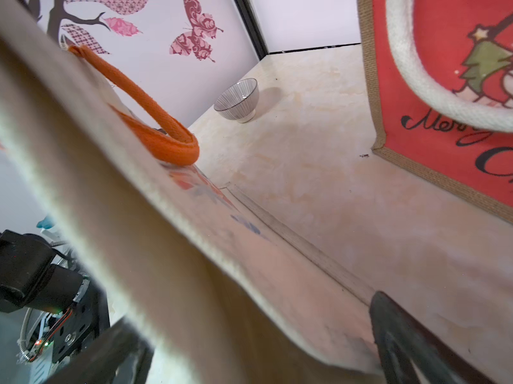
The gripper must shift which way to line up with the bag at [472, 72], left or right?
right
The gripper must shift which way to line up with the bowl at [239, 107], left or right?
left
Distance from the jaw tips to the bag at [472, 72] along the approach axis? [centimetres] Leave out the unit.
13
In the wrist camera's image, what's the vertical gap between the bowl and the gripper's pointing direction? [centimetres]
up by 2
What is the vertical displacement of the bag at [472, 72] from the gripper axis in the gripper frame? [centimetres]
up by 9
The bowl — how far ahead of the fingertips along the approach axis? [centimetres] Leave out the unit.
42
